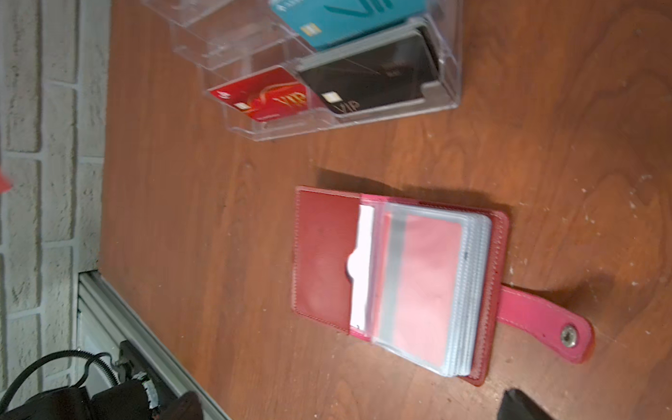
the spot at pixel x=227, y=268 minus the holder at x=327, y=264 depth: 0.112 meters
distance between the striped card at x=423, y=283 and the spot at pixel x=244, y=160: 0.220 meters
the striped card at x=423, y=283 or the spot at pixel x=70, y=31 farther away: the spot at pixel x=70, y=31
the spot at pixel x=244, y=160/the spot at pixel x=497, y=257 farther from lens: the spot at pixel x=244, y=160
